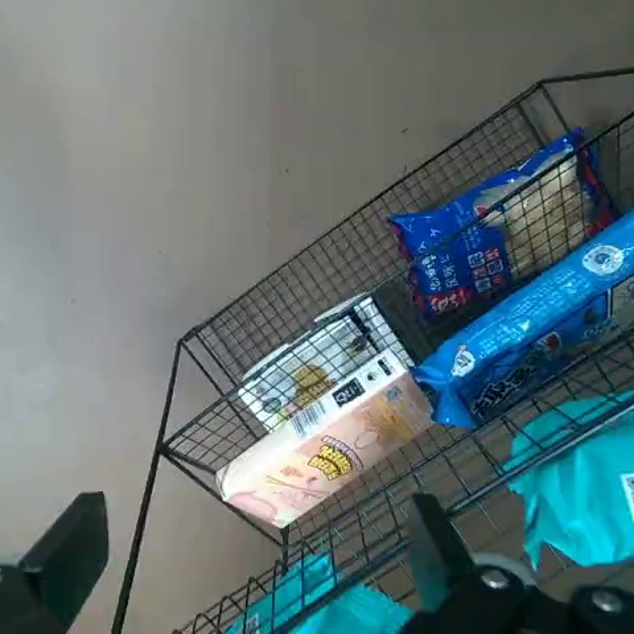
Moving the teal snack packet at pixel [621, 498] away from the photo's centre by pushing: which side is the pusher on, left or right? left
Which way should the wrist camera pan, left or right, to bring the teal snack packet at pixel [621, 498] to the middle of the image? right
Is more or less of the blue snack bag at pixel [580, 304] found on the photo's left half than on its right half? less
